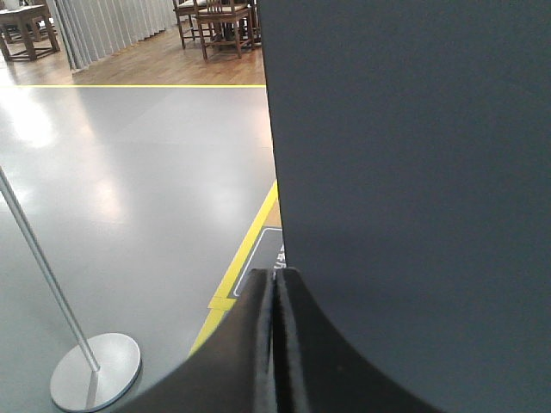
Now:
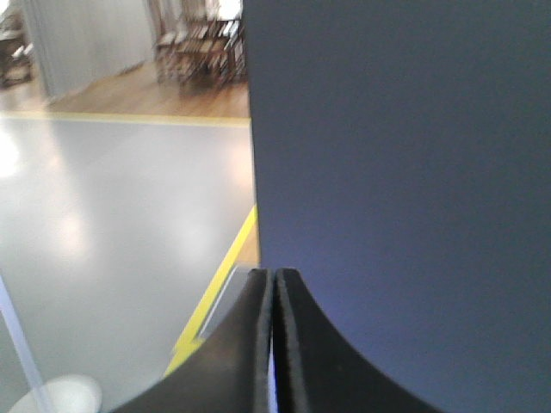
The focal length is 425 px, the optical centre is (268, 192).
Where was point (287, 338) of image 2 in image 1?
on the gripper
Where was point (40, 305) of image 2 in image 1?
[81, 268]
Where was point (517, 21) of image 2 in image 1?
out of view
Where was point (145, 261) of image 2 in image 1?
[177, 224]
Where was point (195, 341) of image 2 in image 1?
[228, 299]
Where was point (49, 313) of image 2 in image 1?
[89, 275]
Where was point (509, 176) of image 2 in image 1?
out of view
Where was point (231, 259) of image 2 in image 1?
[260, 220]
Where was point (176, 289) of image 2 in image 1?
[208, 250]
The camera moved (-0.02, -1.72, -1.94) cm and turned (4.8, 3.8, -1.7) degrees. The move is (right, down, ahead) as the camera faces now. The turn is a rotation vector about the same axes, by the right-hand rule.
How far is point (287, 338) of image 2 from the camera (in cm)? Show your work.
Match in image 1: it moves with the camera, so can't triangulate
Depth ≈ 8.3 cm
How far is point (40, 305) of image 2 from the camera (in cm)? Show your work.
Match in image 1: (81, 268)
Lens distortion: small
Corrected for the turn = (81, 268) rotated by (-4.8, -3.8, 1.7) degrees = (40, 302)
Disparity in y = 302 − 305 = -3 px, too small to triangulate
Depth ≈ 184.2 cm
